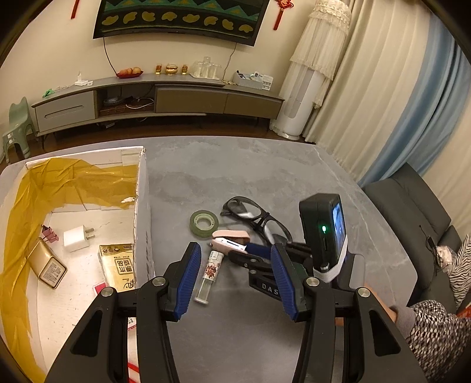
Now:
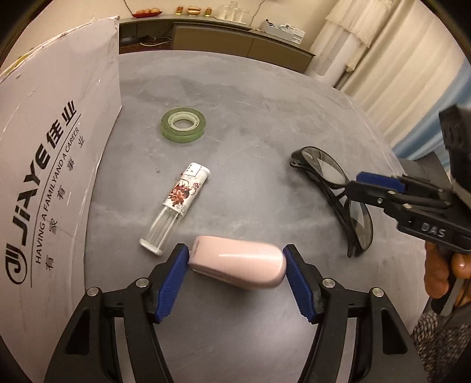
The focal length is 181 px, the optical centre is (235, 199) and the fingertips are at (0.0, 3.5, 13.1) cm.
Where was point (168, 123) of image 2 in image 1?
[195, 224]
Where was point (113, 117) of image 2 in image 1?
[150, 219]
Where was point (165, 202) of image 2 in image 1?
[204, 276]
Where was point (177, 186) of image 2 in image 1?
[208, 267]
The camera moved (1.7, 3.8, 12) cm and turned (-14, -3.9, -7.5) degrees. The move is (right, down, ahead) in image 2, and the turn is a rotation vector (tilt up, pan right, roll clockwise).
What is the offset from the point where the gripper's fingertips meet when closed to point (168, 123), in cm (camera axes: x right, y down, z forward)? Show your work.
Match in image 1: (195, 224)
Lens distortion: too large to triangulate
Depth: about 16.6 cm
Right of the camera: about -6.9 cm
Down from the camera: about -7.9 cm
From the fingertips = (right, down, depth) - fingertips = (-6.9, -7.9, 16.6) - (0.0, 3.5, 13.1) = (-6.9, -11.4, 3.5) cm
Between the fingers? no
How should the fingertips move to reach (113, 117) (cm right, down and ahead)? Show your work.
Match in image 1: (150, 219)
Lens distortion: too large to triangulate
Depth: about 14.7 cm
Right of the camera: about -13.2 cm
Down from the camera: about -8.9 cm
From the fingertips = (right, down, depth) - fingertips = (-13.2, -8.9, 14.7) - (0.0, 3.5, 13.1) = (-13.2, -12.4, 1.6) cm
Between the fingers? no
